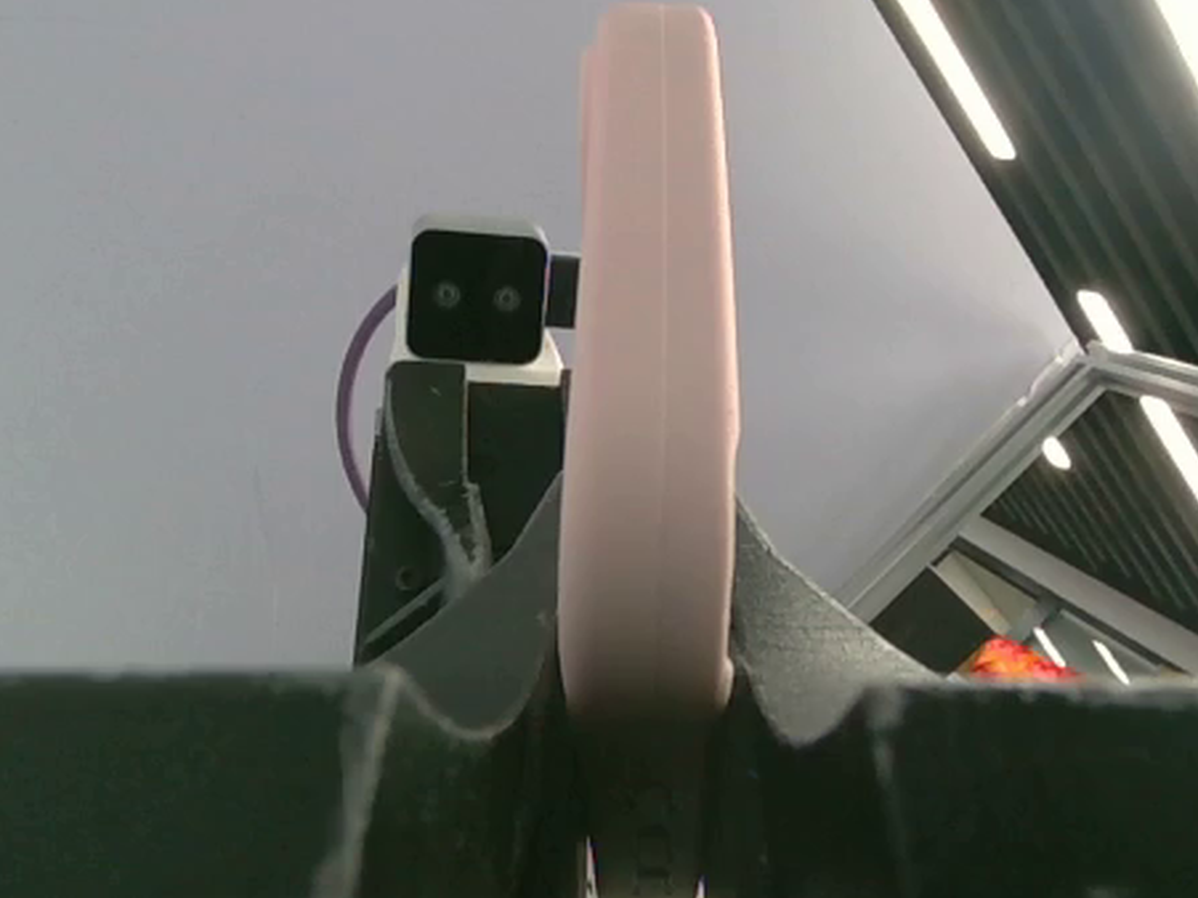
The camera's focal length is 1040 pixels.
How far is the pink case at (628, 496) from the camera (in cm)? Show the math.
Physical size ≈ 1.2 cm
Endpoints: (564, 495), (734, 500)
Apparent size = sqrt((734 - 564)^2 + (500 - 495)^2) = 170 px
Distance = focal length * physical size / apparent size = 1040 * 1.2 / 170 = 7.3 cm
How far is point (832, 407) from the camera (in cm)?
93.9
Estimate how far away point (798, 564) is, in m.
0.96
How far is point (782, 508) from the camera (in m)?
0.94
